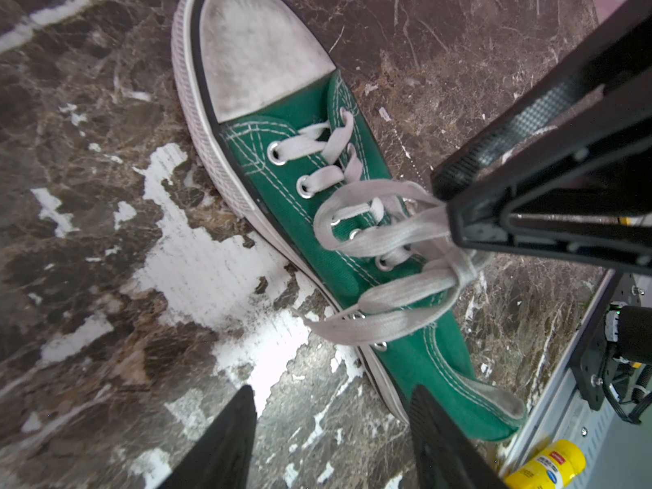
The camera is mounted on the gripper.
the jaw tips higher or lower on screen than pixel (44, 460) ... higher
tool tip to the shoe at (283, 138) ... 99mm
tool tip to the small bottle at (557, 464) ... 293mm
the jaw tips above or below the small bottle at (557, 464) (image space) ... above
